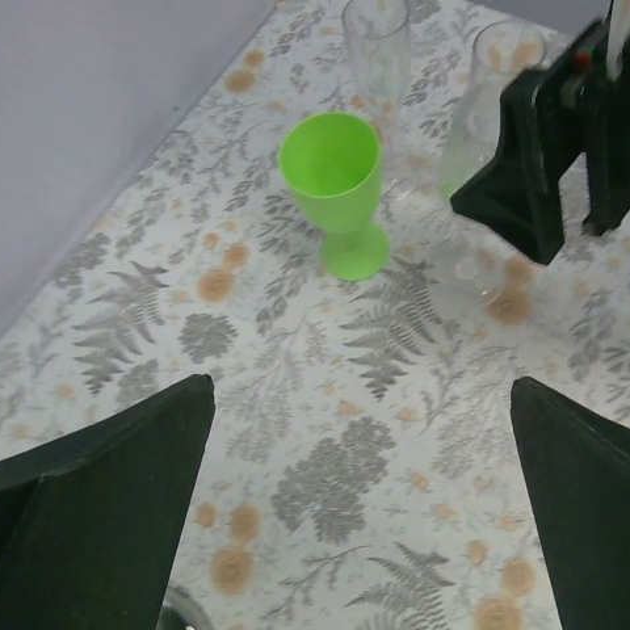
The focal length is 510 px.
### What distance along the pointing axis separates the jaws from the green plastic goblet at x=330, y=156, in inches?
12.7 inches

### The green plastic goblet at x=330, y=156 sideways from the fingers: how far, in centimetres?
3.3 centimetres to the left

